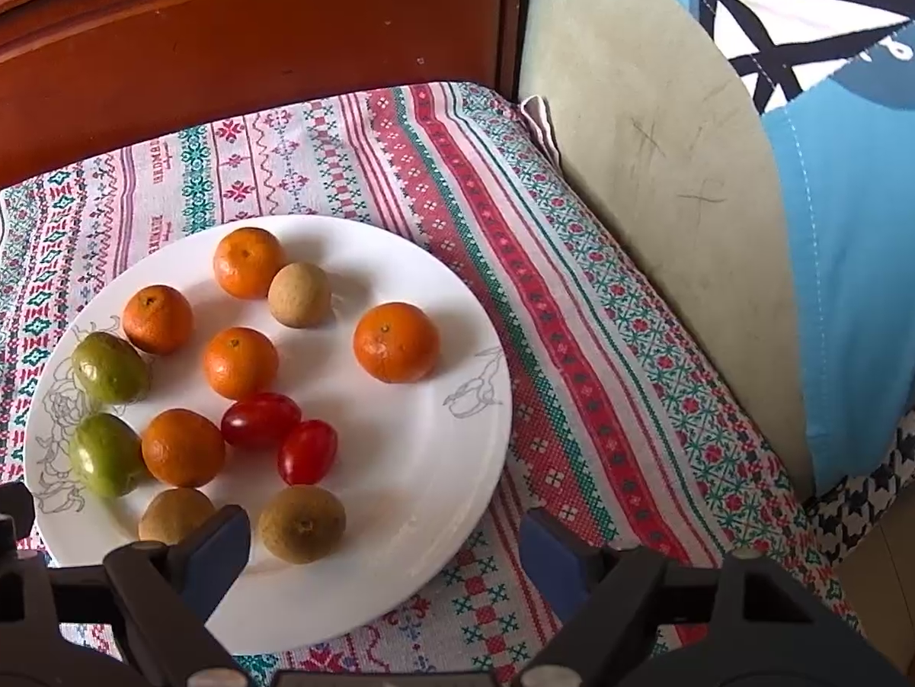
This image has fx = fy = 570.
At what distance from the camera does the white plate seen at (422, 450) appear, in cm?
Approximately 21.1 centimeters.
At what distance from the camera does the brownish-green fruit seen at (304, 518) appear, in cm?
Approximately 17.5 centimeters.
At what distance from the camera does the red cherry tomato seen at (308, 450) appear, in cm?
Approximately 20.0 centimeters.
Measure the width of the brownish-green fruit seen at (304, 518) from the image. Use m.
Close to 0.028 meters.
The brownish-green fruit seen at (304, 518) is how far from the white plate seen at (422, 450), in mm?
roughly 56 millimeters
